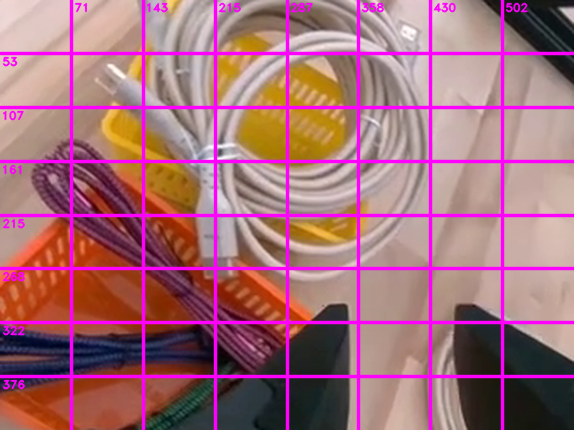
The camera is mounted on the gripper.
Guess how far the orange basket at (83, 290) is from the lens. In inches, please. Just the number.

11.9

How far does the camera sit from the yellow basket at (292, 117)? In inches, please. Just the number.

15.4

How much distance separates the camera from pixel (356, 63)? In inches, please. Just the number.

13.0

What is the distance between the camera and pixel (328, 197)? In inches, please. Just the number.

11.8

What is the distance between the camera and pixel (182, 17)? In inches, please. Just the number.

11.0

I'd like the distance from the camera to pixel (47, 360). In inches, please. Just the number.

9.1

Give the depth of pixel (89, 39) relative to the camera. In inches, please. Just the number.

14.5

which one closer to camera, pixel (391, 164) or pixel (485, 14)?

pixel (391, 164)

